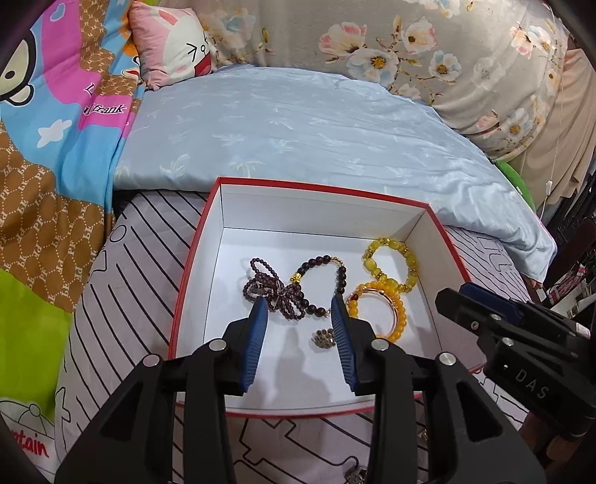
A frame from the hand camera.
I'm checking: the red box at column 194, row 261 further than 0.24 m from the camera?
=> no
Is a small dark gold ornament visible?
=> yes
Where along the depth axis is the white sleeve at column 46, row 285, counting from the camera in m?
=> no white sleeve visible
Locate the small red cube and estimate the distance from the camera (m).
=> no small red cube visible
Find a light blue quilt and give the pixel.
=> column 317, row 130
